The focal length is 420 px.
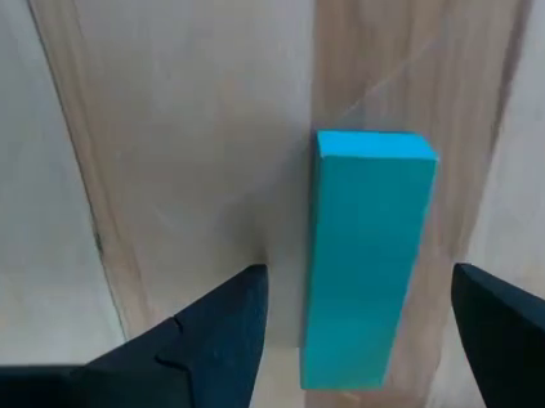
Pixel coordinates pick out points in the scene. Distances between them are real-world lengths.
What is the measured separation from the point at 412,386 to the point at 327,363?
0.165 ft

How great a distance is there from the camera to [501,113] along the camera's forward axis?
0.092 meters

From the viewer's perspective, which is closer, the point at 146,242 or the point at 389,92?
the point at 389,92

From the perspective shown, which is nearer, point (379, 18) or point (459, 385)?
point (379, 18)

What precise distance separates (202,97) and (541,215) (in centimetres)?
9.3

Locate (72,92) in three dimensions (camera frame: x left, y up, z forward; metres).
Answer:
(0.041, 0.023, 0.093)

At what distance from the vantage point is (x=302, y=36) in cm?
8.6

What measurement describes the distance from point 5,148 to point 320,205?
71mm

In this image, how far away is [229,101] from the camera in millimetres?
93

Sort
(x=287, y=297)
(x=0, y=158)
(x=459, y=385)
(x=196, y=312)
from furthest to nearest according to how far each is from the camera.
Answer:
(x=459, y=385) > (x=287, y=297) > (x=0, y=158) > (x=196, y=312)

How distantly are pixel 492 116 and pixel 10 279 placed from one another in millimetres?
130

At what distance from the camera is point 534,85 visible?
8.9 centimetres

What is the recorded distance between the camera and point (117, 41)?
88 millimetres

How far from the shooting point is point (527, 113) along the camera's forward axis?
9.2 cm

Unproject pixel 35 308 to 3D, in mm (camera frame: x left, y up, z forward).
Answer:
(65, -29, 124)

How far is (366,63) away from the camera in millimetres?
88

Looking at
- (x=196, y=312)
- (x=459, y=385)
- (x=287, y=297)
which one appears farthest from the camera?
(x=459, y=385)

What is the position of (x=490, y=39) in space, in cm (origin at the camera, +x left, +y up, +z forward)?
(-4.7, 3.5, 8.4)

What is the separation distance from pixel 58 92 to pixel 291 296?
0.251 ft

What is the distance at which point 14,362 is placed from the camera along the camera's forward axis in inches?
5.34

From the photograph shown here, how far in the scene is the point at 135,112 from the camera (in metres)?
0.095

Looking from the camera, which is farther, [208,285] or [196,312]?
[208,285]

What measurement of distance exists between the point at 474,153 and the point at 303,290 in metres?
0.059
